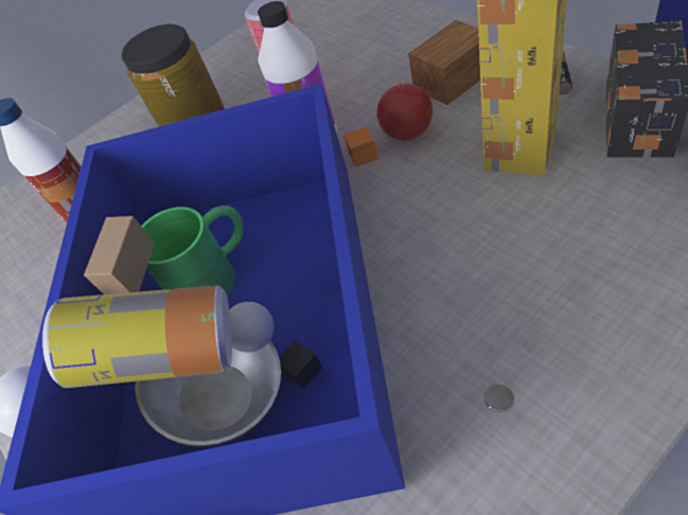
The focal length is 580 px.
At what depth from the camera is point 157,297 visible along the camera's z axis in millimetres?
417

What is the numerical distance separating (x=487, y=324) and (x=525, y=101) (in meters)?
0.217

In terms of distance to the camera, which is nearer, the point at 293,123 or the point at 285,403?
the point at 285,403

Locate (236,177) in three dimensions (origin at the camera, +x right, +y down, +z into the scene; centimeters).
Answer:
(-12.3, -9.1, 66.5)

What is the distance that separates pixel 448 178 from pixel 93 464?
0.449 m

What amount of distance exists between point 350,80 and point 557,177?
0.332m

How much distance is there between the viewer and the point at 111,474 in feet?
1.222

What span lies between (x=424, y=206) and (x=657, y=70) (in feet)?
0.856

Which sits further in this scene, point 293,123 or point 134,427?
point 293,123

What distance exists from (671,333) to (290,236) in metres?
0.379

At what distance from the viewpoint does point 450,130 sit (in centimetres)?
69.2

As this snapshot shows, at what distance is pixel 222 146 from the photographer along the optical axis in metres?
0.631

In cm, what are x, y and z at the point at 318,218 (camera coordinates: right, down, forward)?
(-2.8, -4.3, 64.4)

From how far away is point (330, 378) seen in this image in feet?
1.687

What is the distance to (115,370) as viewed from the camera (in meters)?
0.404

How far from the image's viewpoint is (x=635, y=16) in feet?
6.888

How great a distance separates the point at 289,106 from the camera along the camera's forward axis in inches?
23.73

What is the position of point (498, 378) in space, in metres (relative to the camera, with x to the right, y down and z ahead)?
(0.131, 0.103, 0.482)

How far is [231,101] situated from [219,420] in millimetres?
499

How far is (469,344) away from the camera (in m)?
0.508
